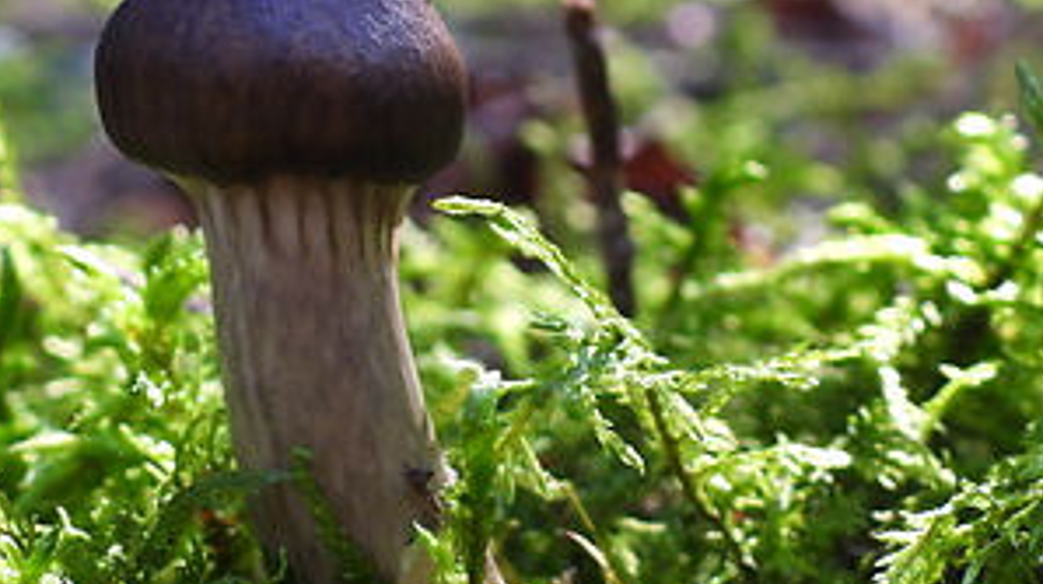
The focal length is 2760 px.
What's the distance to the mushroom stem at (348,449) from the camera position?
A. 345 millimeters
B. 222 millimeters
B.

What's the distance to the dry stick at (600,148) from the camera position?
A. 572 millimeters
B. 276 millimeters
B.

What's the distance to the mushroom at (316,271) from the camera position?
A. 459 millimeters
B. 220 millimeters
B.

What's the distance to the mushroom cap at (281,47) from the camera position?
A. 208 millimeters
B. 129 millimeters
A.

